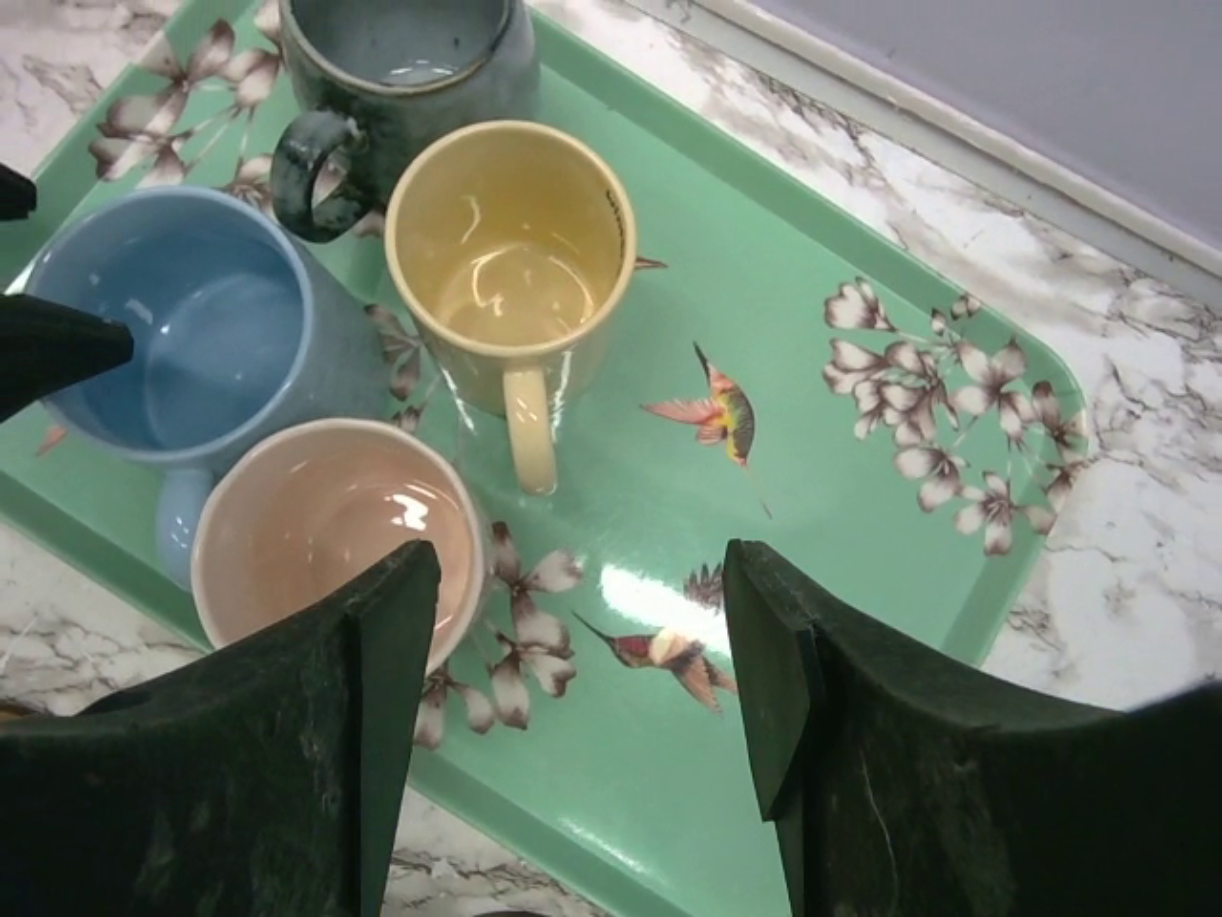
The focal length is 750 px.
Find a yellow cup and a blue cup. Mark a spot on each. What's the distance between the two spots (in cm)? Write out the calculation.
Yellow cup: pixel (510, 224), depth ≈ 30.6 cm
Blue cup: pixel (256, 344), depth ≈ 31.1 cm
Offset across the image ≈ 11.7 cm
Depth offset = 31.1 - 30.6 = 0.5 cm
Distance = √(offset across the image² + depth offset²) = √(11.7² + 0.5²) = 11.7 cm
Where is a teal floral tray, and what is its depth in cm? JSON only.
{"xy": [892, 434], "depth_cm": 34.6}
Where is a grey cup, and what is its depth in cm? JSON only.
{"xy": [478, 56], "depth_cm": 25.7}
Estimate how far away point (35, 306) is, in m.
0.198
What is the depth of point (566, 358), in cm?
25.6
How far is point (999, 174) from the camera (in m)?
0.379
